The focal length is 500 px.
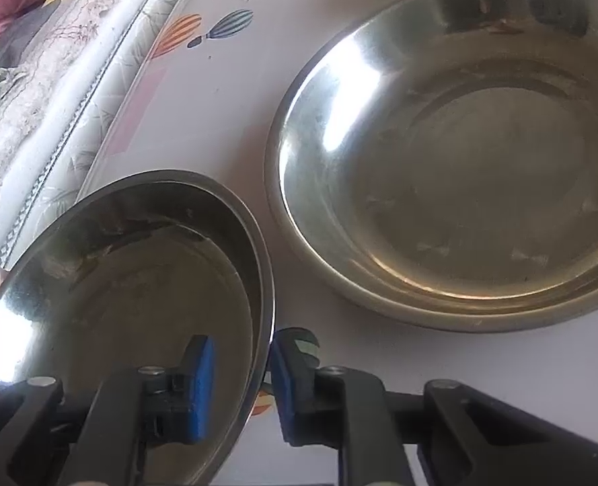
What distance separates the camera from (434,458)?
7.8cm

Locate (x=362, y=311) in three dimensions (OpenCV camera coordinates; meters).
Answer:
(0.026, 0.027, 0.200)

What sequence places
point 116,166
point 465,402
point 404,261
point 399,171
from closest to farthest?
1. point 465,402
2. point 404,261
3. point 399,171
4. point 116,166

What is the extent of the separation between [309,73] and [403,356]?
0.137 m

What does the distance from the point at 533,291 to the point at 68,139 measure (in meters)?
0.452

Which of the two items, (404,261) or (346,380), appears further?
(404,261)

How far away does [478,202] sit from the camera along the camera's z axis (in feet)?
0.655

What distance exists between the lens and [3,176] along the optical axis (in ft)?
1.213

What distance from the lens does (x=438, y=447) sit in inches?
3.03

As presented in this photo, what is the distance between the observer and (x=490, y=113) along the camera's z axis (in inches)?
8.58

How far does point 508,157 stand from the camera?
0.203m

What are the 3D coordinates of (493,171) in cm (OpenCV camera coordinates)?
(8.4, -3.0, 20.4)

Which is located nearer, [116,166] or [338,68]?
[338,68]

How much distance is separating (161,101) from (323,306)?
0.767ft

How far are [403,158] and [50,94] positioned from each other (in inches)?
14.22

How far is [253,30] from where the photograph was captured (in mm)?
362

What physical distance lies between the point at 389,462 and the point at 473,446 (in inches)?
0.53

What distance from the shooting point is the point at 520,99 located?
8.40 inches

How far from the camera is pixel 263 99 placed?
302 mm

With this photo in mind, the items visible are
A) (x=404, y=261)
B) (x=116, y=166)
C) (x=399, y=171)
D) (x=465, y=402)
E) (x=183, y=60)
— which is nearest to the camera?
(x=465, y=402)

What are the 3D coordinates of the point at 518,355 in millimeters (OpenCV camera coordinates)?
(78, 39, 163)

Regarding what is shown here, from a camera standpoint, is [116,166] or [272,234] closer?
[272,234]

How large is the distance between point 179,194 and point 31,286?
8.9 centimetres
